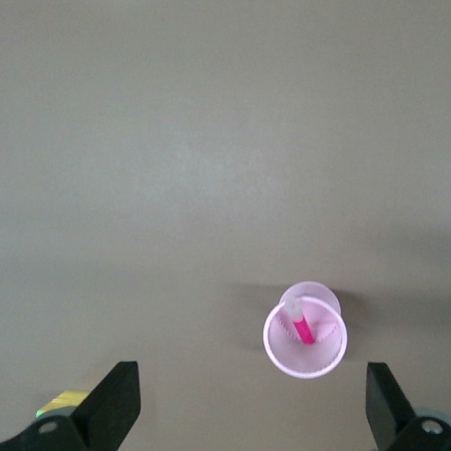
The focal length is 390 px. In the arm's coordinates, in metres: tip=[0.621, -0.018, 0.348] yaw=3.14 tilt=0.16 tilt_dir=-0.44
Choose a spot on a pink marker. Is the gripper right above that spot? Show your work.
Pink marker: at (292, 305)
Going straight down, the gripper lands at: (308, 282)
Error right in the image ≈ -0.009 m
Error up in the image ≈ -0.010 m
Image right, in the arm's axes = (cos(yaw), sin(yaw)) = (cos(3.14), sin(3.14)) = (-1.000, 0.002)
Image up, in the arm's axes = (-sin(yaw), cos(yaw)) = (-0.002, -1.000)
Move = error right · image right + error up · image up = -0.009 · (-1.000, 0.002) + (-0.010) · (-0.002, -1.000) = (0.009, 0.010) m
Goal = tip + move = (0.621, -0.018) + (0.009, 0.010) = (0.630, -0.008) m
Length of the move = √(0.009² + 0.010²) = 0.013 m
Lined up (within 0.02 m)? 0.013 < 0.02, so yes
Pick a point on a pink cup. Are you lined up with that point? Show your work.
Pink cup: at (301, 360)
Going straight down, the gripper lands at: (308, 282)
Error right in the image ≈ -0.006 m
Error up in the image ≈ -0.084 m
Image right, in the arm's axes = (cos(yaw), sin(yaw)) = (cos(3.14), sin(3.14)) = (-1.000, 0.002)
Image up, in the arm's axes = (-sin(yaw), cos(yaw)) = (-0.002, -1.000)
Move = error right · image right + error up · image up = -0.006 · (-1.000, 0.002) + (-0.084) · (-0.002, -1.000) = (0.006, 0.084) m
Goal = tip + move = (0.621, -0.018) + (0.006, 0.084) = (0.627, 0.066) m
Length of the move = √(0.006² + 0.084²) = 0.084 m
Lined up (within 0.02 m)? 0.084 ≥ 0.02, so no
